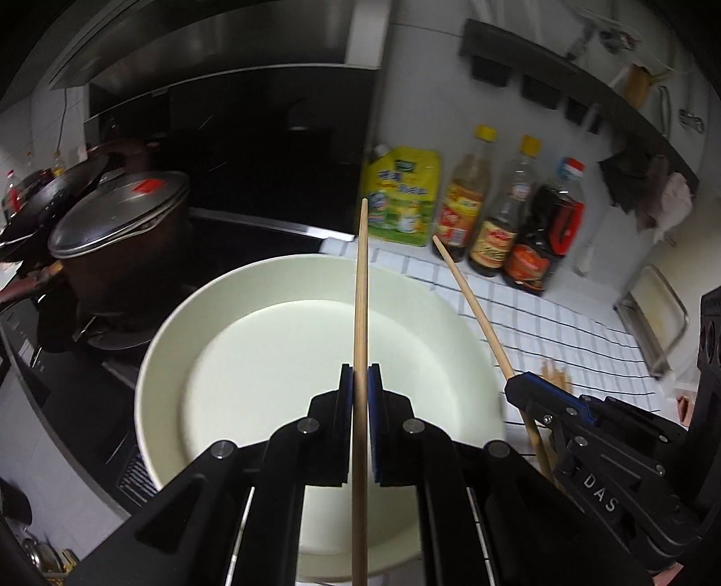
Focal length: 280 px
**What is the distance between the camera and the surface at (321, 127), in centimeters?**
35.7 centimeters

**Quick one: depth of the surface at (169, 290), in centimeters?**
24.7 centimeters

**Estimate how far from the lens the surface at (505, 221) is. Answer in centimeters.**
39.4 centimeters

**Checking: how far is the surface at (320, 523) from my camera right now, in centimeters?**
15.5 centimeters

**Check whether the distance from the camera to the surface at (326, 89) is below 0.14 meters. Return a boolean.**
False

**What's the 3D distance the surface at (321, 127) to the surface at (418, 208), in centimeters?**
21.7 centimeters

